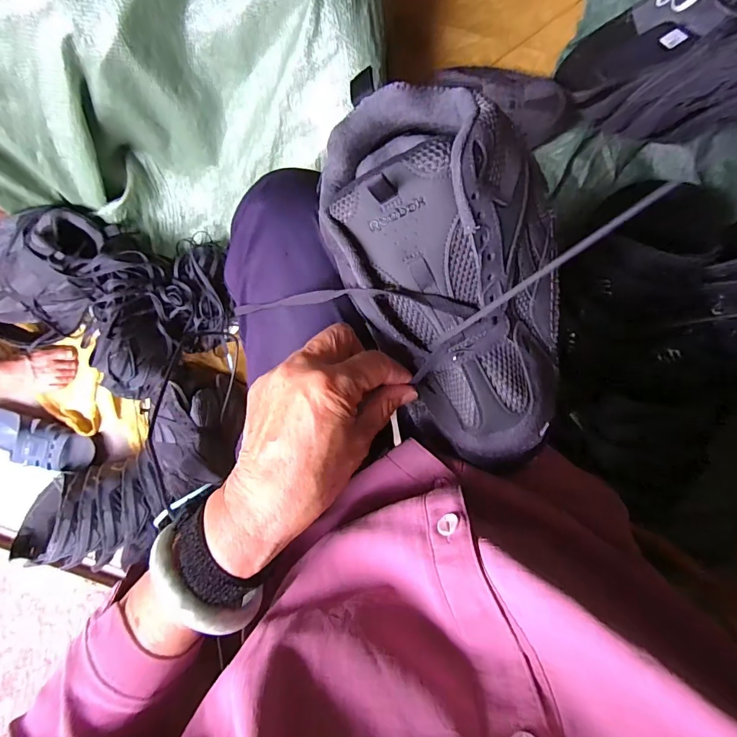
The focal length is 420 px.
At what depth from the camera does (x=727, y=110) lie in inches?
22.24

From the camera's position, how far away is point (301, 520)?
0.226 meters

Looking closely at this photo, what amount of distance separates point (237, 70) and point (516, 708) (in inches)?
26.78

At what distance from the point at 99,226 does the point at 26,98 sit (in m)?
0.205

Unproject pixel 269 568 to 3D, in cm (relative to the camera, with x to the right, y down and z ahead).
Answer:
(-5.5, 11.1, 23.3)

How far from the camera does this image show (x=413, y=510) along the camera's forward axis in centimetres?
26.1

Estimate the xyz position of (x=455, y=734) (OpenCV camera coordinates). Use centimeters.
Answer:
(3.5, 14.7, 17.3)

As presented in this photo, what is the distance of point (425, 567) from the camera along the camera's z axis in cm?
22.8

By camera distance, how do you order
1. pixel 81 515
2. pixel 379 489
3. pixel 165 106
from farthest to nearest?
1. pixel 81 515
2. pixel 165 106
3. pixel 379 489

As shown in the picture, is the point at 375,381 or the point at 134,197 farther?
the point at 134,197

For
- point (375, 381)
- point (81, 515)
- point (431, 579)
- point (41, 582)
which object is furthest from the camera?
point (41, 582)

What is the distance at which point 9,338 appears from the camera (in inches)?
27.82

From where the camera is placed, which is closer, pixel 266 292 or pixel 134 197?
pixel 266 292

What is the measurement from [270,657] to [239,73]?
2.093ft

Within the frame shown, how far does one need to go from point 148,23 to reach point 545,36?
0.625m

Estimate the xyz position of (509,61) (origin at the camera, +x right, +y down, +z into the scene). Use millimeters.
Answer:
(238, -519, 706)

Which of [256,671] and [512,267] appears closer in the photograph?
[256,671]

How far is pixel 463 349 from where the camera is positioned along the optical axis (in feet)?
0.893

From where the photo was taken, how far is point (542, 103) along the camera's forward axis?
64.0cm

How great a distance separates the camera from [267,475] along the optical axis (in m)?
0.225

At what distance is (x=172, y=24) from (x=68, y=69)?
0.431 feet

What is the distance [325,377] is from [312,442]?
0.036 meters

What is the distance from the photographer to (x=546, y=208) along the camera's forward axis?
279mm
